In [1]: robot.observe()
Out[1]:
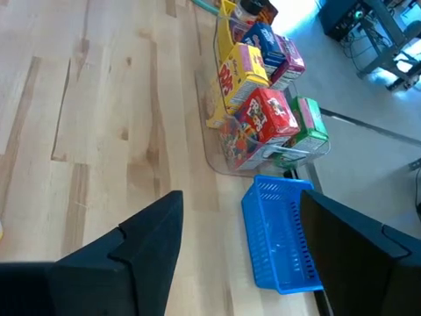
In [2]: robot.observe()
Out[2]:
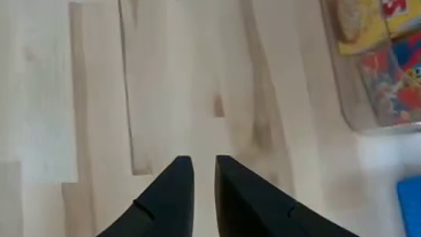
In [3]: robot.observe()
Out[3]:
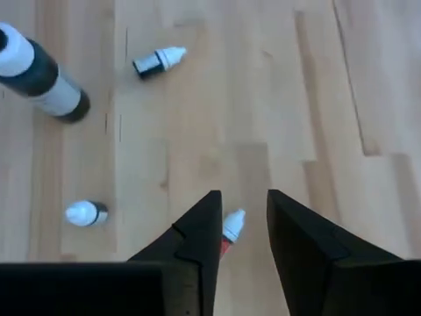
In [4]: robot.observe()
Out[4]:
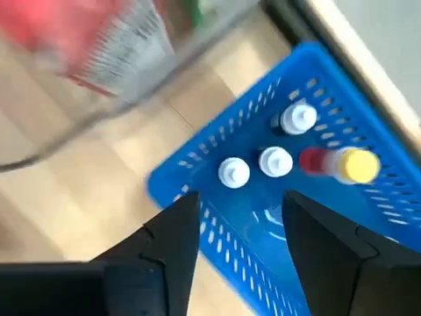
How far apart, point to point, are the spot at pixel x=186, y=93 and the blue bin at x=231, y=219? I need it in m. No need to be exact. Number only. 0.1
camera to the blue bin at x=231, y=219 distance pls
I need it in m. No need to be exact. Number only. 0.2
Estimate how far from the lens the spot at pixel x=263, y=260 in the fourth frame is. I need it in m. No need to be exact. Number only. 0.2
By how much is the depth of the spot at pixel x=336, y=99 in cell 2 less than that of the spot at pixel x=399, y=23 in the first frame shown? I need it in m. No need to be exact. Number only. 2.7
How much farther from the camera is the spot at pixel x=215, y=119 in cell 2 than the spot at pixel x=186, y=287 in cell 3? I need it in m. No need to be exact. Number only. 0.3
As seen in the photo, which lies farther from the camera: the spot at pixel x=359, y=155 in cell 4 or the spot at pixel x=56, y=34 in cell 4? spot at pixel x=359, y=155 in cell 4
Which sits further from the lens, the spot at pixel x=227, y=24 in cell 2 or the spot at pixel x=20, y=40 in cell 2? spot at pixel x=227, y=24 in cell 2
